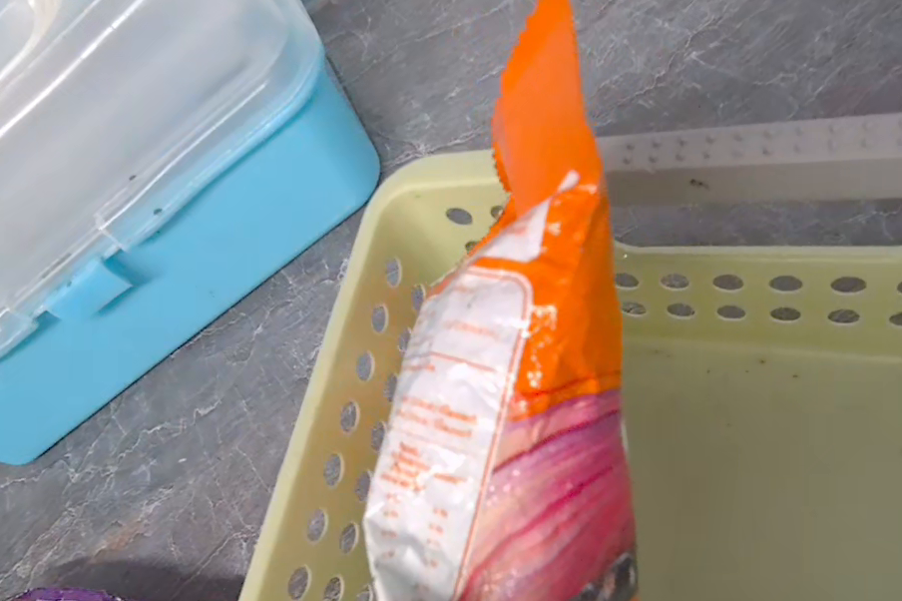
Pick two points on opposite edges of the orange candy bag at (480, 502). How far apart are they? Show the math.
Actual size ≈ 3.8 cm
Opposite edges: (365, 510), (631, 492)
Apparent size = sqrt((631 - 365)^2 + (510 - 492)^2) = 267 px
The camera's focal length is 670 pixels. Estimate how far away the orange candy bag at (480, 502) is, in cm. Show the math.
Depth = focal length * actual size / apparent size = 670 * 3.8 / 267 = 9.5 cm
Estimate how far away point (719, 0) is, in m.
0.28
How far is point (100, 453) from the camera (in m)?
0.34
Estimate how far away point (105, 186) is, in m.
0.26
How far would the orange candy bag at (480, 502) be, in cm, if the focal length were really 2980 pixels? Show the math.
Depth = focal length * actual size / apparent size = 2980 * 3.8 / 267 = 42.4 cm
